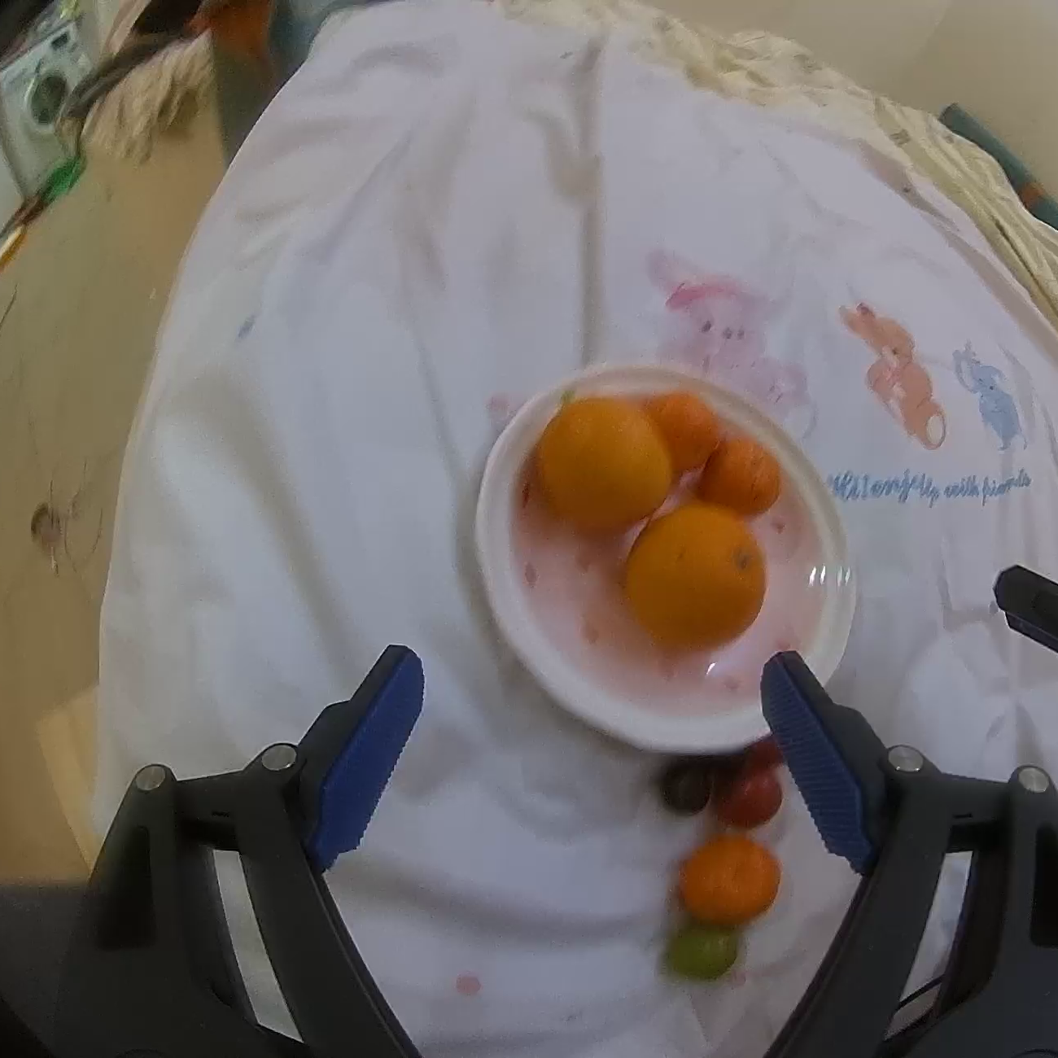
Tell me if the big orange located at [603, 456] would slide into a 8 cm opening without touching the sides. (Y/N)
Y
Please report the distance between the lens and the white cloth located at [472, 207]. Reply in plain English.
It's about 28.3 cm away.
